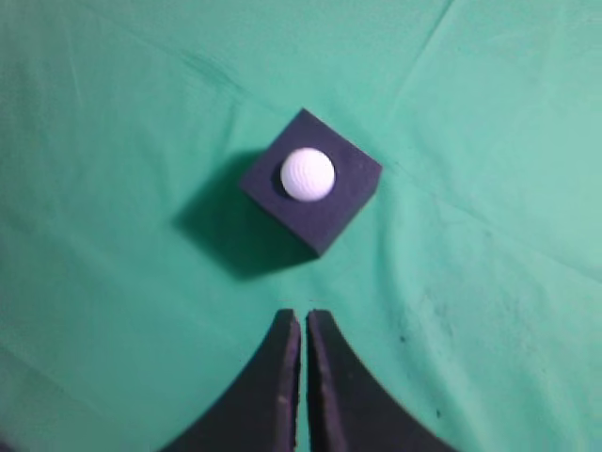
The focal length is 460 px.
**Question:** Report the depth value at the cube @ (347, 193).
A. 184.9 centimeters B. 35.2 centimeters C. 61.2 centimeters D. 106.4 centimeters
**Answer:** B

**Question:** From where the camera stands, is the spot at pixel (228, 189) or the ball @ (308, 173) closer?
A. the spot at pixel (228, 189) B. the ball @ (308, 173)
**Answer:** B

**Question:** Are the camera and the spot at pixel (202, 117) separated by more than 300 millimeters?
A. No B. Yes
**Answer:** B

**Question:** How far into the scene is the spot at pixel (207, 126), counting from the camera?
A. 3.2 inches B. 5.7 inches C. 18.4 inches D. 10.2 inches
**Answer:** C

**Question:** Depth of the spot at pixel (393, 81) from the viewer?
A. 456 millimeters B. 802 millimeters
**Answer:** A

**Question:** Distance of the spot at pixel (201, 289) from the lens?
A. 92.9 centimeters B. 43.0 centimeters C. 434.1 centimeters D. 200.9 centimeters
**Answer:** B

